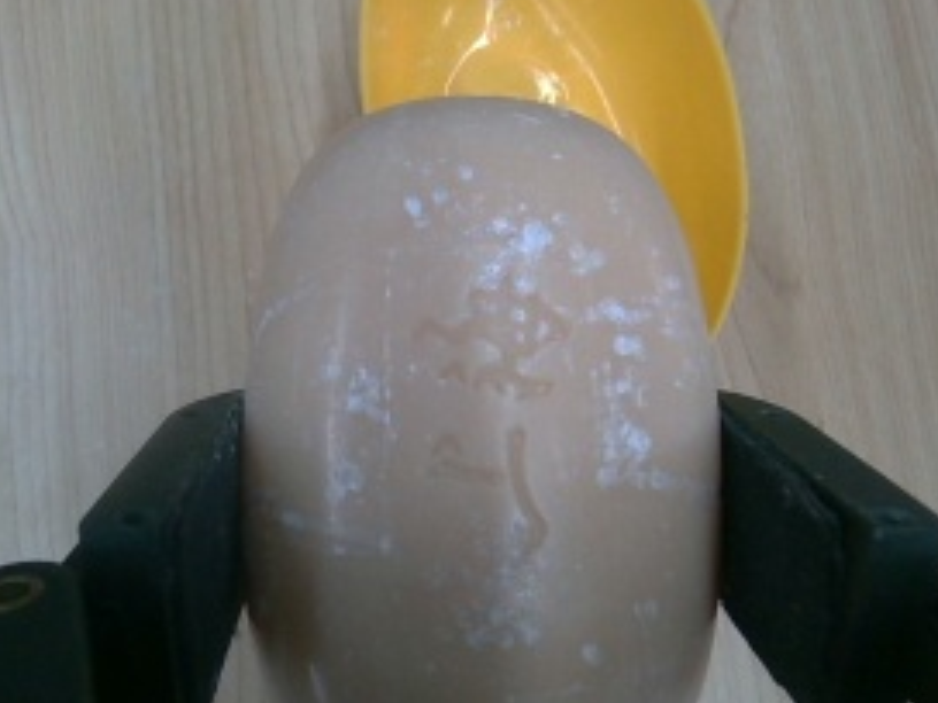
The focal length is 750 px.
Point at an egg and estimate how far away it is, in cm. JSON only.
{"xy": [481, 394], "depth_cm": 7.2}
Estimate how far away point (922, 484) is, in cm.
19.9
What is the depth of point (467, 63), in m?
0.191
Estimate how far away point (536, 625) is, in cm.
7.2
